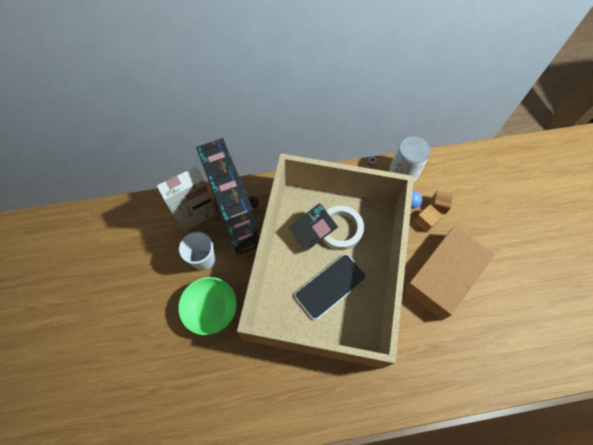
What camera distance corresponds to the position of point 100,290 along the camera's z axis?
970 mm

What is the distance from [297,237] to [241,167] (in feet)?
2.503

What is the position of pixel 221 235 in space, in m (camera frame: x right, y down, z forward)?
(-0.176, 0.030, 1.025)

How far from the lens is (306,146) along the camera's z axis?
5.295ft

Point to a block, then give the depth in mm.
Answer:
(428, 218), 1003 mm

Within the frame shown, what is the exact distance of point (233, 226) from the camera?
0.855 meters

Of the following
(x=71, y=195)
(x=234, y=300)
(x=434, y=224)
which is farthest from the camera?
(x=71, y=195)

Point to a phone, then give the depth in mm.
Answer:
(330, 286), 966 mm

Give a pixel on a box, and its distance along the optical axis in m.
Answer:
(313, 226), 0.975 m

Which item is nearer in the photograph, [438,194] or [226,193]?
[226,193]

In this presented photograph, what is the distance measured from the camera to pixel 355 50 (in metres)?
1.211

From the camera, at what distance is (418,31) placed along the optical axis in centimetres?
118.9

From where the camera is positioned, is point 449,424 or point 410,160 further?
point 449,424

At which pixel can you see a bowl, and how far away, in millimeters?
(208, 306), 954 millimeters

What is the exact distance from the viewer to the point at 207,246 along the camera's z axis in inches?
38.52

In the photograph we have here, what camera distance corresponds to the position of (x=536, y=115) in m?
1.919

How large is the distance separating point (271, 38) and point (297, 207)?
448mm

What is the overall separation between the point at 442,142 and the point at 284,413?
129.9 centimetres

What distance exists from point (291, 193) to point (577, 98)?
134.6cm

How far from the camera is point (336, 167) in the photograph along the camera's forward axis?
0.961 metres

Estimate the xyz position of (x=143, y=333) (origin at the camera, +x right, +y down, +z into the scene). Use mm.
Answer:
(-330, 239, 934)
